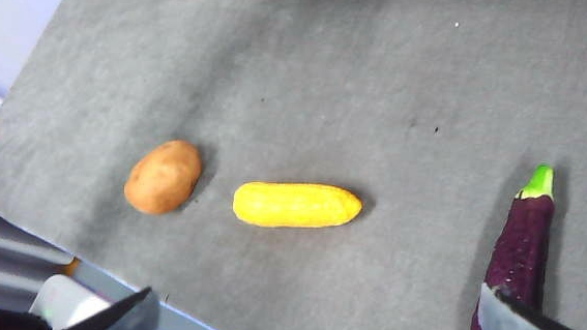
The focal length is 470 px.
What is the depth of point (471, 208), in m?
0.40
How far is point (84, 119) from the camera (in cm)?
68.9
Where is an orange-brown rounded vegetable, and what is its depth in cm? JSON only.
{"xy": [163, 179], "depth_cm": 50.3}
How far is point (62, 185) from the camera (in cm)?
65.7
